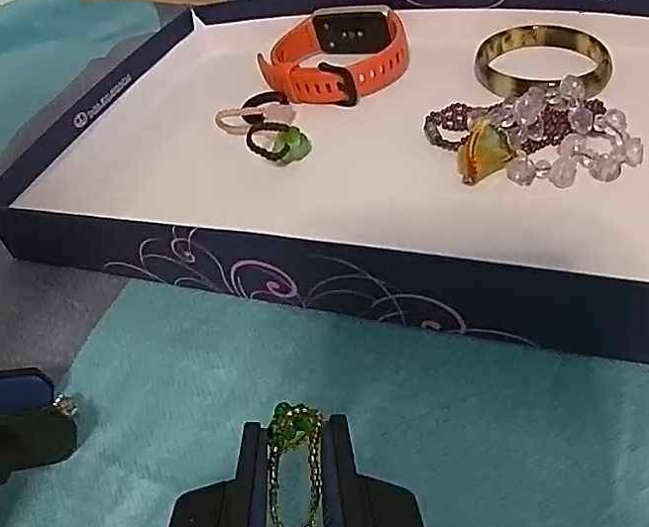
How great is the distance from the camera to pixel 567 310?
14.1 centimetres

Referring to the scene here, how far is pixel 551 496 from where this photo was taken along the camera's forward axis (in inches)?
4.98

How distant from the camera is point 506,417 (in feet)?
0.473

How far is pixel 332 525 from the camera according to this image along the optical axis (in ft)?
0.292

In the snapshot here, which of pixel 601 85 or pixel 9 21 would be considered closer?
pixel 601 85

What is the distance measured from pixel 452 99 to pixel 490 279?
0.130m

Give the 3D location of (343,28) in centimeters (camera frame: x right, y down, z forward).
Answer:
(1.0, -11.8, 28.9)

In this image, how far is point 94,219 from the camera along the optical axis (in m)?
0.196

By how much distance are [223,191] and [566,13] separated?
181mm

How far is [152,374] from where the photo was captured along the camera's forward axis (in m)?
0.182

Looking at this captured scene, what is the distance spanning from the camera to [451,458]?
0.140m

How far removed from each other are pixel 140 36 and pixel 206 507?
1.297 ft

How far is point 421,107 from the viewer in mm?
250

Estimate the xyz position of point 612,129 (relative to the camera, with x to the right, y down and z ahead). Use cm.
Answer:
(10.6, -5.0, 20.1)

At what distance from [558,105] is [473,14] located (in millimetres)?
96

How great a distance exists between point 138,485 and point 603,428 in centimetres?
12.4

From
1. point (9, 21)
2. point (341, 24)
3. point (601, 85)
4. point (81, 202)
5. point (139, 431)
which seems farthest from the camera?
point (9, 21)

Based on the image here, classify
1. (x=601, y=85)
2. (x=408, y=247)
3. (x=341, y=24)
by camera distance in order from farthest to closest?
(x=341, y=24)
(x=601, y=85)
(x=408, y=247)

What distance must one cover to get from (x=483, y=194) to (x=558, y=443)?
3.73 inches

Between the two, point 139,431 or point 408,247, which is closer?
point 139,431

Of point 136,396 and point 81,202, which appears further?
point 81,202

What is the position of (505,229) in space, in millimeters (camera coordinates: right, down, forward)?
(58, -11, 189)

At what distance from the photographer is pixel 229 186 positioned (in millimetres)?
241
